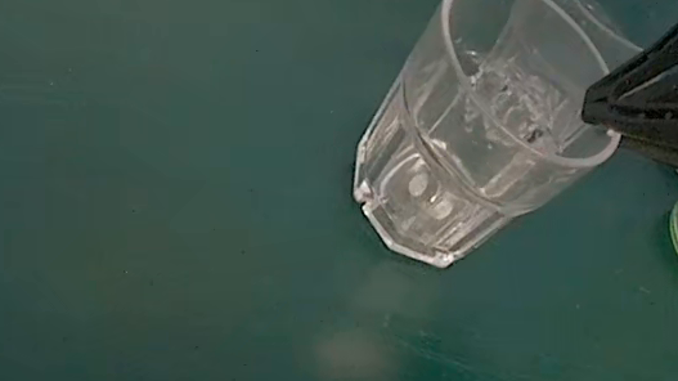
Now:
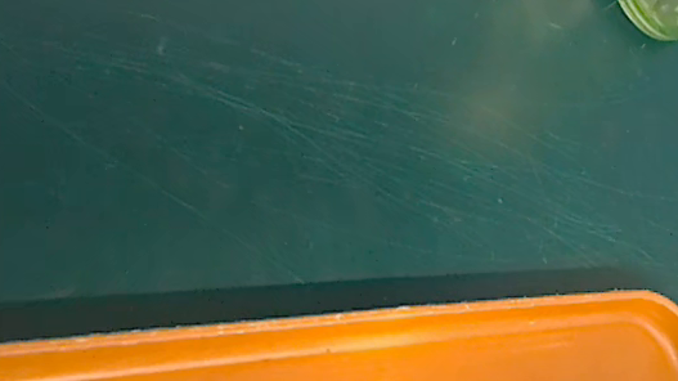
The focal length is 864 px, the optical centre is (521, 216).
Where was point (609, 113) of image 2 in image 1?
out of view
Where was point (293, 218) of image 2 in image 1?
out of view
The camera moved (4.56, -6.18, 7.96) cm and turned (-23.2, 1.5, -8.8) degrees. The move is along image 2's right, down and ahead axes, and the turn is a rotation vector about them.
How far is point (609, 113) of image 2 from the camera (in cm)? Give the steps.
Match in image 1: out of view, so can't triangulate
Depth ≈ 34.5 cm
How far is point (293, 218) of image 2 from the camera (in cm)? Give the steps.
Match in image 1: out of view, so can't triangulate
Depth ≈ 26.1 cm
